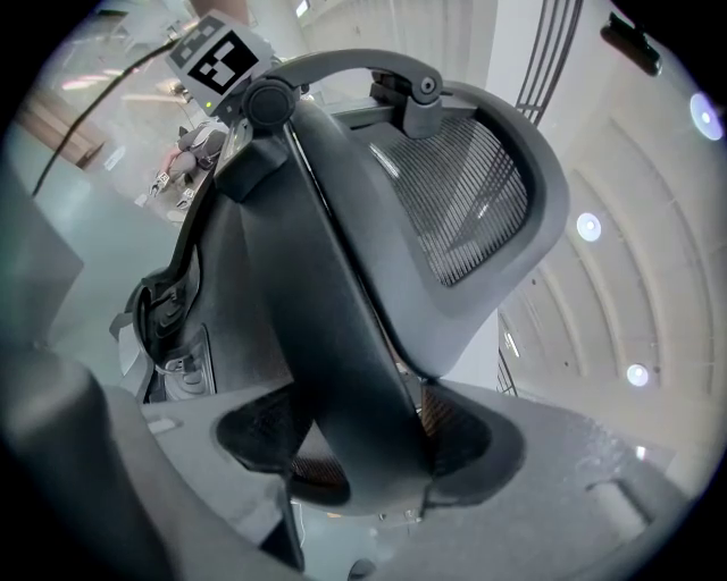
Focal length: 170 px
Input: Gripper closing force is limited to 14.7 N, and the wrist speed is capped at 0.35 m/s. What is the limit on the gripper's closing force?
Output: 14.7 N
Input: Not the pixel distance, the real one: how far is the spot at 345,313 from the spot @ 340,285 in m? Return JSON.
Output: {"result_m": 0.020}
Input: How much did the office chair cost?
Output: The photo can't tell us what the chair cost.
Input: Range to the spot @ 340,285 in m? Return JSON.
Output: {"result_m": 0.118}
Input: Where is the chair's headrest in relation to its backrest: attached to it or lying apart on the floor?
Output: The headrest is attached to the backrest by a curved dark arm.
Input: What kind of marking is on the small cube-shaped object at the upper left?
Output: It has a blocky black-and-white square pattern, like a printed visual marker.
